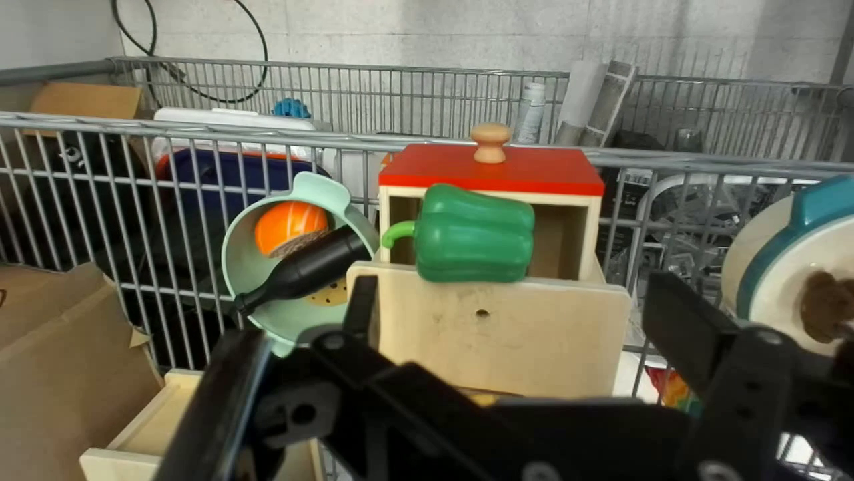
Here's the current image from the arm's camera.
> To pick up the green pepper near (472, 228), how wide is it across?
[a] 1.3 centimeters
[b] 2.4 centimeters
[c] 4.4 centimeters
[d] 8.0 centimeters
[c]
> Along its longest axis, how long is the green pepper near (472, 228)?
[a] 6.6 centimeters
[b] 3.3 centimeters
[a]
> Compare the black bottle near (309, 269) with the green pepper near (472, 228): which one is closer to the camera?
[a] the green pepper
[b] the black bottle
[a]
